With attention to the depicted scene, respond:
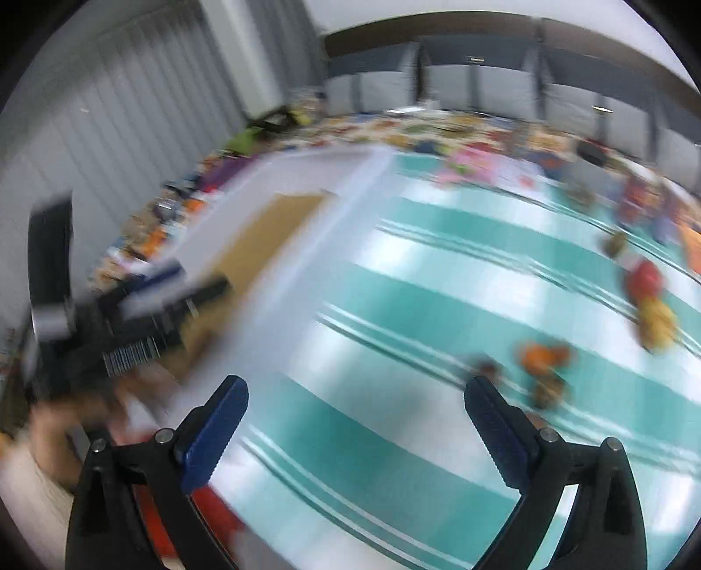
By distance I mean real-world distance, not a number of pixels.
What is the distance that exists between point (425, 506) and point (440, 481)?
2.6cm

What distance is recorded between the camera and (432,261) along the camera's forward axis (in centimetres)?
34.7

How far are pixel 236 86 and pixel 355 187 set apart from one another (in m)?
1.848

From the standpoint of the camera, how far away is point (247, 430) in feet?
0.854

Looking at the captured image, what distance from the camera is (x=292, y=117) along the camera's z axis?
4.146ft

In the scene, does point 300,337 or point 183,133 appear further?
point 183,133

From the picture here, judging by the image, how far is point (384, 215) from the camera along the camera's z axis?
0.401 meters

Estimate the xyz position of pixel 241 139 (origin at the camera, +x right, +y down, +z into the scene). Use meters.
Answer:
(-0.663, -0.953, 1.275)

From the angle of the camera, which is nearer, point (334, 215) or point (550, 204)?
point (334, 215)

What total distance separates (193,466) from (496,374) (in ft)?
0.774

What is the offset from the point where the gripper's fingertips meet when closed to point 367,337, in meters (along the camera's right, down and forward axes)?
(0.013, 0.004, 0.172)

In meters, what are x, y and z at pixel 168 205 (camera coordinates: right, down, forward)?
(-0.675, -0.349, 0.765)

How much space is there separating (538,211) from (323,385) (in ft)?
1.385

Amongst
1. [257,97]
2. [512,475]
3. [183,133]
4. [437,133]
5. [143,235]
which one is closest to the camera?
[512,475]

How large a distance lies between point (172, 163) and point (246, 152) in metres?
1.551

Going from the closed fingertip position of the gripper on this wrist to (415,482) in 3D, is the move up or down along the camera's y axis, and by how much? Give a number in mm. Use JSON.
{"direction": "down", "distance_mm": 123}

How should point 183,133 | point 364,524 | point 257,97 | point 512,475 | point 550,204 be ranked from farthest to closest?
point 183,133
point 257,97
point 550,204
point 364,524
point 512,475

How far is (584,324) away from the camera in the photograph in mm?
229

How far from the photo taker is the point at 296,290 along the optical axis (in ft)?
0.886

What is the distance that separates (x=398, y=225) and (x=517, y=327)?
0.781 ft

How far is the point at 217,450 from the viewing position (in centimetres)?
7.6

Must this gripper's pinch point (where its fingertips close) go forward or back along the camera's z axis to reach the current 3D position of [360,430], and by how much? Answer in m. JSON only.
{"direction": "forward", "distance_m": 0.110}

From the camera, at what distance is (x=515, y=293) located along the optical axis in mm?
283

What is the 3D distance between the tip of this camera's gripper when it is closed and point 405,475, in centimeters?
14.6

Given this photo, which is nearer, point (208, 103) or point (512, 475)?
point (512, 475)

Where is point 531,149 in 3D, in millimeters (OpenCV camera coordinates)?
(576, -495, 636)

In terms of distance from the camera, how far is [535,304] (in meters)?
0.266
